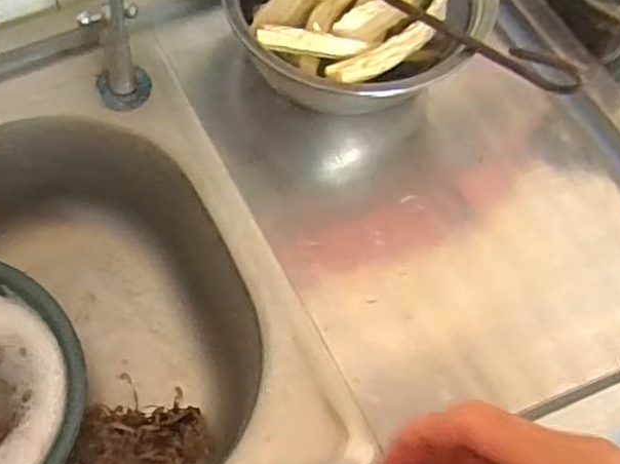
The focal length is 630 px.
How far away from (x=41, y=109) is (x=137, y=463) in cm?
29.2

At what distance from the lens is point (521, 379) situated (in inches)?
17.27

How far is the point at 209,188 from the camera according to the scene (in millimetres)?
468

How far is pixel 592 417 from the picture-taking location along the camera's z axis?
1.372 feet

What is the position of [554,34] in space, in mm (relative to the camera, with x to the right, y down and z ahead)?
(172, -141, 572)

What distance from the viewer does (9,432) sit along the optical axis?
1.467 ft

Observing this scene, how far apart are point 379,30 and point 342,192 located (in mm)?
110

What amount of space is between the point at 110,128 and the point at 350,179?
0.19 metres

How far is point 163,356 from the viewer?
1.790ft

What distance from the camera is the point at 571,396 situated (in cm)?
43.2

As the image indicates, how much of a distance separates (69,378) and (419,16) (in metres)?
0.36

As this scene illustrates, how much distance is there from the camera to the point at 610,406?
426mm

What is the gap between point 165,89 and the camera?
0.50 m

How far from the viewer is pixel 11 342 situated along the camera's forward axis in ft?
1.59

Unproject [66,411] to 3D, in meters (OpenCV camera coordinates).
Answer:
(-0.190, 0.139, 0.452)

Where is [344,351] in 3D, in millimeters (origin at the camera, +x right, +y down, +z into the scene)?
(19, 79, 421)

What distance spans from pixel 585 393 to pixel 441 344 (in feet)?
0.28

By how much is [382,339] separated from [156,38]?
0.29 meters

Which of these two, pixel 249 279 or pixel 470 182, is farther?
pixel 470 182
